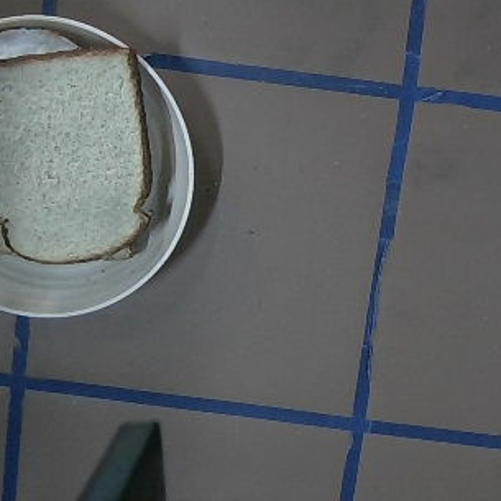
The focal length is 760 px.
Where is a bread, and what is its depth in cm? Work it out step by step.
Location: (58, 117)
Edge pixels: (42, 55), (70, 262)
Apparent span = √((70 − 42)² + (262 − 55)²) = 209 px
Real span ≈ 13.6 cm
Depth = focal length × real span ÷ apparent span = 760 × 13.6 ÷ 209 = 49.5 cm
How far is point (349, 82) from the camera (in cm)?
51.7
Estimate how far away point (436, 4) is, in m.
0.509
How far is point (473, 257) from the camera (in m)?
0.531
